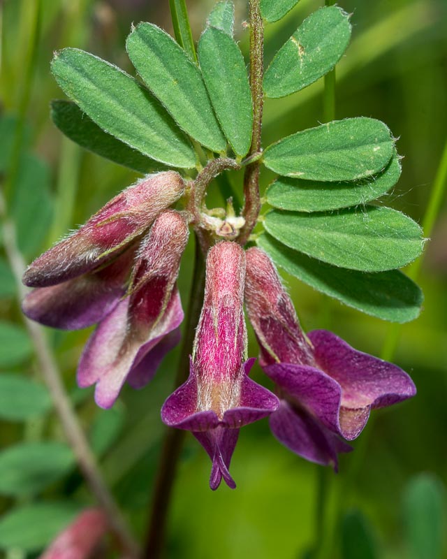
I'd like the real length of the green leaflet at 352,284, please. I need it in millimeters.
=> 14 mm
Measure the vetch flower at 220,369 for me, longest side. I need it in millimeters.
=> 18 mm
What's the depth to the vetch flower at 220,369? I need it in millimeters.
=> 83 mm
i need the depth for the dark purple petal lobe at 359,380
I need it in millimeters.
=> 87 mm
